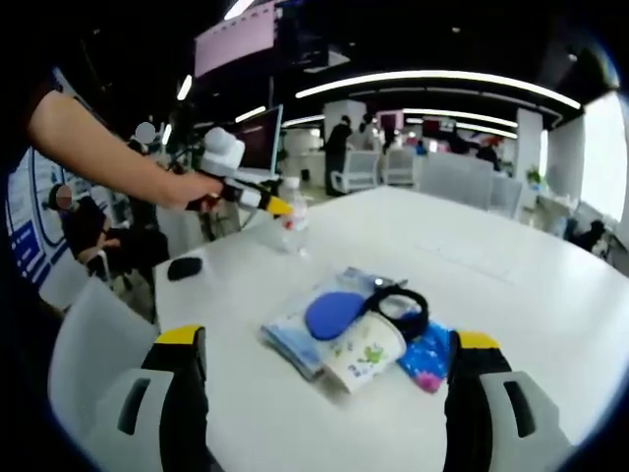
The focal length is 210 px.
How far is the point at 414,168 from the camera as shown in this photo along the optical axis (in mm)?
2763

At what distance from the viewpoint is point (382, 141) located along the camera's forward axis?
299.3cm

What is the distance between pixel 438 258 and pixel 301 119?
18.515 ft

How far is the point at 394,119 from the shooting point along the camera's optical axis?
113.30 inches

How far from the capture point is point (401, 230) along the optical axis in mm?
594

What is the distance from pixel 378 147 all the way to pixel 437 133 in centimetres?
104.4

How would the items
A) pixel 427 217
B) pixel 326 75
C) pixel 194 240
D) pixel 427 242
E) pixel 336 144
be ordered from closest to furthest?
pixel 427 242, pixel 427 217, pixel 194 240, pixel 336 144, pixel 326 75

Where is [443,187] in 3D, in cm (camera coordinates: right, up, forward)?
(72.6, 31.6, 108.7)

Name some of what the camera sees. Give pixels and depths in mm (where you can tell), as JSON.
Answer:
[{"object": "black cable coil", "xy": [398, 303]}, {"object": "printed paper cup", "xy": [362, 349], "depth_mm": 193}]

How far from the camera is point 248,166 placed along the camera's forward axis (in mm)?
768

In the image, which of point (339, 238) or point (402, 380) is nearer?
point (402, 380)

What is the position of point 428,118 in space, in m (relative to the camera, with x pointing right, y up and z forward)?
(1.704, 1.979, 2.683)

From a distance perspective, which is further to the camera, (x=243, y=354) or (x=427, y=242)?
(x=427, y=242)

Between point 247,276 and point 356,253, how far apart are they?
10.00 inches

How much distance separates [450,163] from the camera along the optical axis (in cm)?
104.5

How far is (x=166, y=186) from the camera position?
24.0 cm

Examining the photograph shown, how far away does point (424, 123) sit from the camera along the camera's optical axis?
276.4cm

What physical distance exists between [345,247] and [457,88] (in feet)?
17.651
